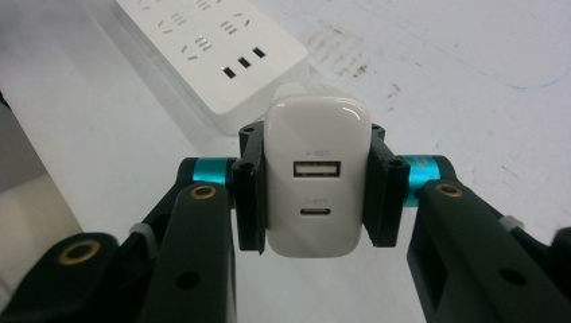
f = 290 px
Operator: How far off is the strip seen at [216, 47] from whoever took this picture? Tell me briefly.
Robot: Close to 23.1 centimetres.
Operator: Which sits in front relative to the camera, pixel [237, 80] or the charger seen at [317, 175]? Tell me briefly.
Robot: The charger seen at [317, 175] is nearer.
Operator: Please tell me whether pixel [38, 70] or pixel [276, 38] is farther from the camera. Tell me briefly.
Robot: Pixel [38, 70].
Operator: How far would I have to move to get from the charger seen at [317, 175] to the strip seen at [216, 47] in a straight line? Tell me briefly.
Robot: Best guess: 17.7 centimetres.
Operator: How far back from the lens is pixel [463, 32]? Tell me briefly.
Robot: Its depth is about 25.1 centimetres.
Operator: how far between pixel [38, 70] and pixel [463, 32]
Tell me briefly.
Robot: approx 39.9 centimetres
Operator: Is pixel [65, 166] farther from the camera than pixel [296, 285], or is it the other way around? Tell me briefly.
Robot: I think pixel [65, 166].
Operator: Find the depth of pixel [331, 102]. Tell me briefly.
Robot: It's roughly 8.9 centimetres from the lens.
